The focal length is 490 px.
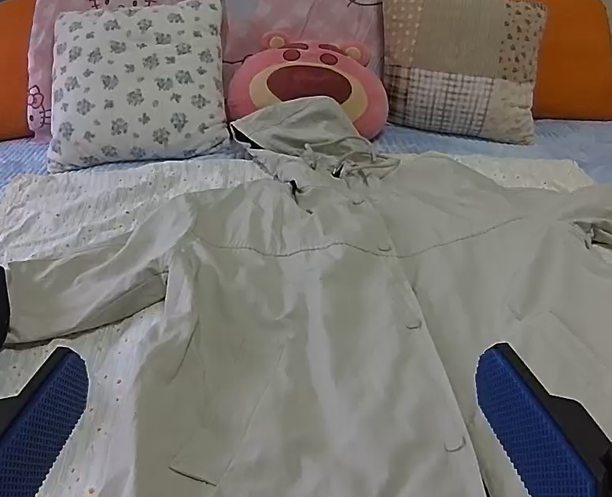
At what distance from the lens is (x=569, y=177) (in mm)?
884

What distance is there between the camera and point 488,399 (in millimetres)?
117

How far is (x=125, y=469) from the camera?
0.32 meters

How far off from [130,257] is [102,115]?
1.498ft

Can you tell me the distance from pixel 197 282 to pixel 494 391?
16.74 inches

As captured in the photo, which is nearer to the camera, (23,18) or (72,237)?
(72,237)

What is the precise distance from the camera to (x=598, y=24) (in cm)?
116.8

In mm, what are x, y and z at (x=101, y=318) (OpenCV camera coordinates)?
(-235, 85, 523)

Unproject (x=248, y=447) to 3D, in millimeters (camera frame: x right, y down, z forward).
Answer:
(-43, 158, 358)

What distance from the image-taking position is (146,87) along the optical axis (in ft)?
3.08

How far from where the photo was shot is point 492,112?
1.04 meters

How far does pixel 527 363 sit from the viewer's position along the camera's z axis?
436mm

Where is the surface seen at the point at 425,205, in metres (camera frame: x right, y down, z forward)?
(0.179, -0.062, 0.706)

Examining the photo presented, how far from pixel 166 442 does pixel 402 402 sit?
0.20 metres

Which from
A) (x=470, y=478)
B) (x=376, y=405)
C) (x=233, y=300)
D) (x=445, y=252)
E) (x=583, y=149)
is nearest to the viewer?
(x=470, y=478)

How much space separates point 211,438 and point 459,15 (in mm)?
1030

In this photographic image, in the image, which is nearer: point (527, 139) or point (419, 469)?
point (419, 469)

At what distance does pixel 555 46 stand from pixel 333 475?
1.28 meters

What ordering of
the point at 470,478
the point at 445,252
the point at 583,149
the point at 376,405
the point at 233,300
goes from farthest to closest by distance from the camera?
the point at 583,149, the point at 445,252, the point at 233,300, the point at 376,405, the point at 470,478

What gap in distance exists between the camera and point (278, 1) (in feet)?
3.54

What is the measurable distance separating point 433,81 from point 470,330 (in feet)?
2.43

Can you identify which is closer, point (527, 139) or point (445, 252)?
point (445, 252)

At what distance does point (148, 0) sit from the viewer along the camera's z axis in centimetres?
106.2
